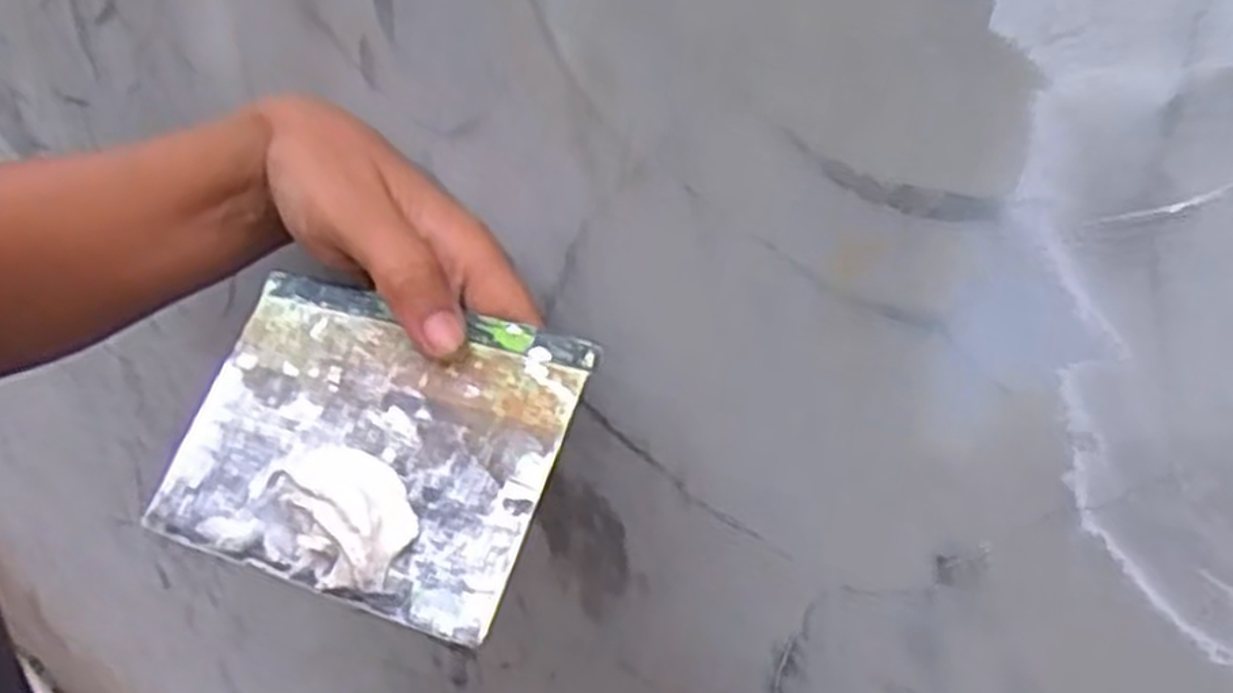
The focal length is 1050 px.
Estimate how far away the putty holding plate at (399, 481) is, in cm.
30.3
